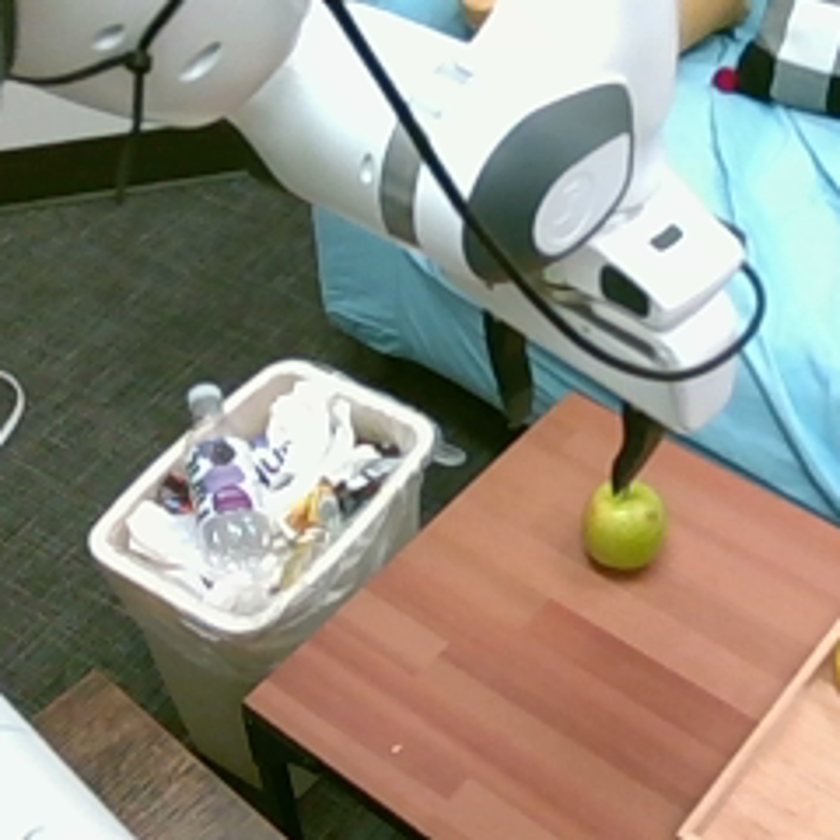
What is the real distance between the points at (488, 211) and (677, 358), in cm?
16.8
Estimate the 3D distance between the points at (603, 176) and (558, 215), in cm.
3.1
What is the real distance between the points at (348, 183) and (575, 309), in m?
0.186
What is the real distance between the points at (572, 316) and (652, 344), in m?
0.056
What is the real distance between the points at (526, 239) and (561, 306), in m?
0.175
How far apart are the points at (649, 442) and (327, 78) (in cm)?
31.1
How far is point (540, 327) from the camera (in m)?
0.794
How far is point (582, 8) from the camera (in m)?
0.594
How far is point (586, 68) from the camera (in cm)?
59.9
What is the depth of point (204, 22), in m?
0.378
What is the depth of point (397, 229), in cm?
62.2
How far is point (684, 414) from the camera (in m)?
0.737
